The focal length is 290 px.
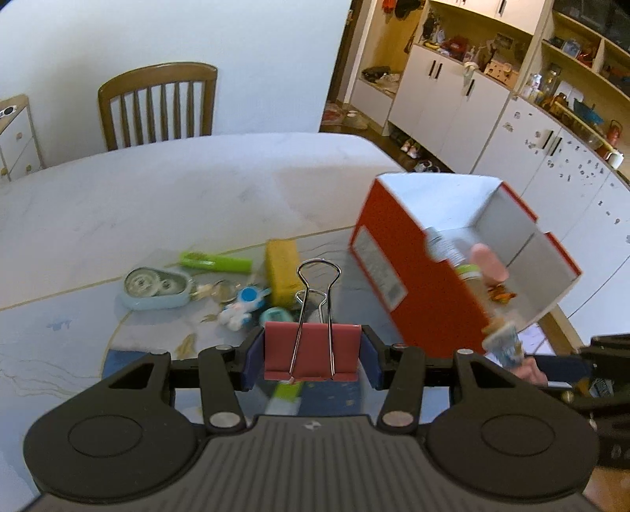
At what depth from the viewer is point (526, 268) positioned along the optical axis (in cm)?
38.7

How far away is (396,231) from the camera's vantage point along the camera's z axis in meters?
0.287

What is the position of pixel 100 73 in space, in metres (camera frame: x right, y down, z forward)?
(-0.748, -0.666, 0.674)

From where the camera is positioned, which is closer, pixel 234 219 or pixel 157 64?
pixel 234 219

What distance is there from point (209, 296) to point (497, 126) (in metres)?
2.057

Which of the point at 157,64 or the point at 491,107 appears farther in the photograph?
the point at 491,107

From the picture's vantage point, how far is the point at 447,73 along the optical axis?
171.9 centimetres

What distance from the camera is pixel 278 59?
0.979m

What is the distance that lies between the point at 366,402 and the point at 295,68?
1236 millimetres

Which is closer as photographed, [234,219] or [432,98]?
[234,219]

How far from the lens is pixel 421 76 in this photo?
1931 millimetres

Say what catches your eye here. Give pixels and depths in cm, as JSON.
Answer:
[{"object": "green highlighter", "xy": [217, 262], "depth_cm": 30.4}, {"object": "round pale table", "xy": [177, 189], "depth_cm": 38.7}, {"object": "wooden chair", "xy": [158, 106], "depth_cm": 89.3}, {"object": "yellow box", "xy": [282, 270], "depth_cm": 29.1}, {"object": "correction tape", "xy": [156, 288], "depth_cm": 26.5}, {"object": "red binder clip", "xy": [311, 353], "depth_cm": 13.1}]

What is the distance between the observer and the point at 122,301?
0.261 metres

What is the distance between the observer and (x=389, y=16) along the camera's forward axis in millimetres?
2080

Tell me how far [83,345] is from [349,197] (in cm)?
41.4

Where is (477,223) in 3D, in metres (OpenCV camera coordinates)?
(0.300, -0.071, 0.472)

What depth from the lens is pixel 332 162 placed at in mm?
520

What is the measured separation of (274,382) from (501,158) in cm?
202.3
